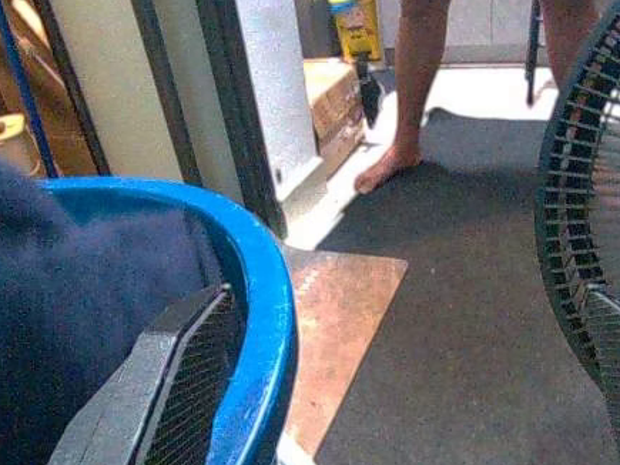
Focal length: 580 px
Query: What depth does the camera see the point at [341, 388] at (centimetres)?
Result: 85 centimetres.
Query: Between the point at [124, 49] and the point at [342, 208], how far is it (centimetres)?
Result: 56 centimetres.
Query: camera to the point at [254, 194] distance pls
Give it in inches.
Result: 46 inches.
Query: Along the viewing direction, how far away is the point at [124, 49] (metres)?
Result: 0.97 metres.
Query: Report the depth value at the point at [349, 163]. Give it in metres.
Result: 1.51 metres.
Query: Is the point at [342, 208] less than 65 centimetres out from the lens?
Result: No.
